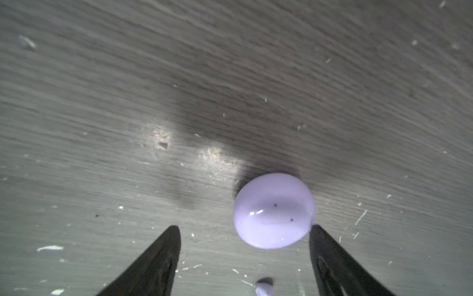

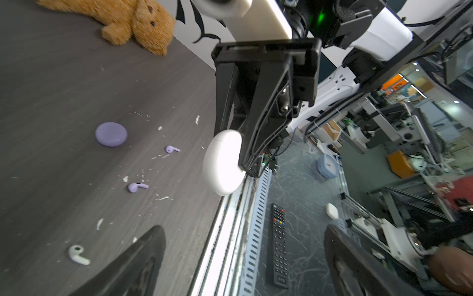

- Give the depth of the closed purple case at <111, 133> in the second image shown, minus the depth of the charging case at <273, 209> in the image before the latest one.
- 0.232 metres
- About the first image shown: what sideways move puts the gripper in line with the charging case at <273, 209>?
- right: 0.017 metres
